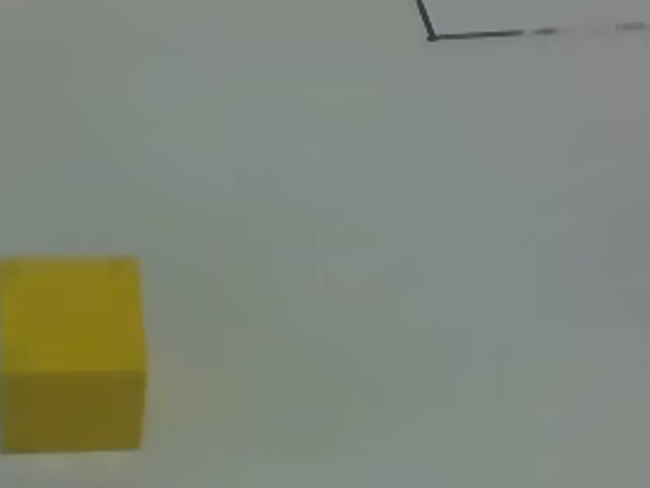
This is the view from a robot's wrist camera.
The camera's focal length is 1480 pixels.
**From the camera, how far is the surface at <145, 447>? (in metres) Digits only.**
0.421

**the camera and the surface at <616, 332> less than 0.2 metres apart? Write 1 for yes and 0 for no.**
0

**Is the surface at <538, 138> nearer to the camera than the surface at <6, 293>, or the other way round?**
surface at <6, 293>

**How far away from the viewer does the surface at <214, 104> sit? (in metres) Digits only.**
0.516

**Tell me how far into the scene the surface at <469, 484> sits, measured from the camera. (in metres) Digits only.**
0.428

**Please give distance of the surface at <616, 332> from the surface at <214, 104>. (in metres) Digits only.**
0.156

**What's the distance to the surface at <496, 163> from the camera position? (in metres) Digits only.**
0.515

